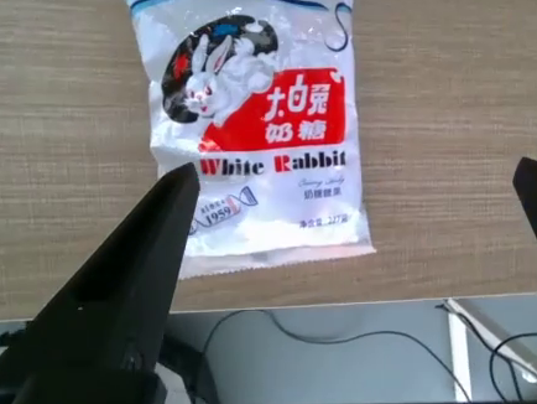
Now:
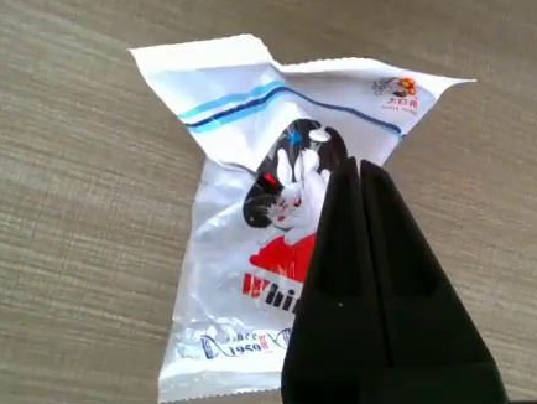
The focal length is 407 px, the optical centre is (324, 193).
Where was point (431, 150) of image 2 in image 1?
[371, 7]
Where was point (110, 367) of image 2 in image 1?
hidden
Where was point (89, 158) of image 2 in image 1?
[86, 99]
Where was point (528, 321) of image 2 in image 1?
[495, 136]
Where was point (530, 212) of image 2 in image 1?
[477, 39]
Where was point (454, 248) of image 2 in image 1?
[414, 90]
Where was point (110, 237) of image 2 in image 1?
[126, 158]
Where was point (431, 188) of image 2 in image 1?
[380, 43]
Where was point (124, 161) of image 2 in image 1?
[114, 94]
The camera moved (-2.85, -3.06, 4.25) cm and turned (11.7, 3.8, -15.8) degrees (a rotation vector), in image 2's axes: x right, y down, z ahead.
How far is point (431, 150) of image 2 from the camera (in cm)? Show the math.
In image 1: (371, 7)
Lens distortion: small
With the camera's turn undone = (371, 7) rotated by (-11.7, -3.8, 15.8) degrees = (376, 115)
Shift in x = 376 - 431 = -55 px
Pixels from centre = 376 - 324 = 52 px
Depth = (focal length × move right - pixels from centre × move ahead) / shift = (407 × (-2.85) - 52 × 4.25) / (-55) = (-1159.95 - 221) / (-55) = -1380.95 / (-55) = 25.1 cm
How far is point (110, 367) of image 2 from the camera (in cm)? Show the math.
In image 1: hidden, so can't triangulate
Depth ≈ 21.3 cm
